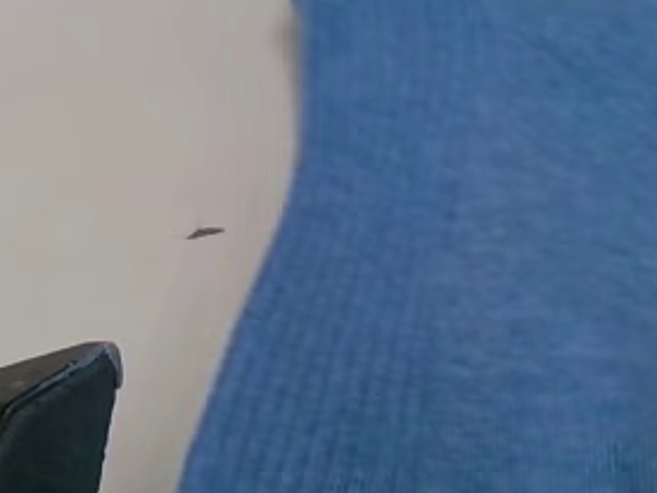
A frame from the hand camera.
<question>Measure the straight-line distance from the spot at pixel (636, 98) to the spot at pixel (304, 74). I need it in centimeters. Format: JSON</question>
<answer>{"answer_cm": 7.4}</answer>
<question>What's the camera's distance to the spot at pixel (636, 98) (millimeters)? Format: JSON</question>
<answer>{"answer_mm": 207}</answer>
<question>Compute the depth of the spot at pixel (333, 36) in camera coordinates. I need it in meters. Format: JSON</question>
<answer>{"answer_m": 0.224}</answer>
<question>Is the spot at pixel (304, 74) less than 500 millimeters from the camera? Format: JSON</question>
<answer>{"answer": true}</answer>
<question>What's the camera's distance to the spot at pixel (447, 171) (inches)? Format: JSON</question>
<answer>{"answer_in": 7.6}</answer>
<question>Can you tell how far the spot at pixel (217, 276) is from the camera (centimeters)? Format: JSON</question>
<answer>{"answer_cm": 18.5}</answer>
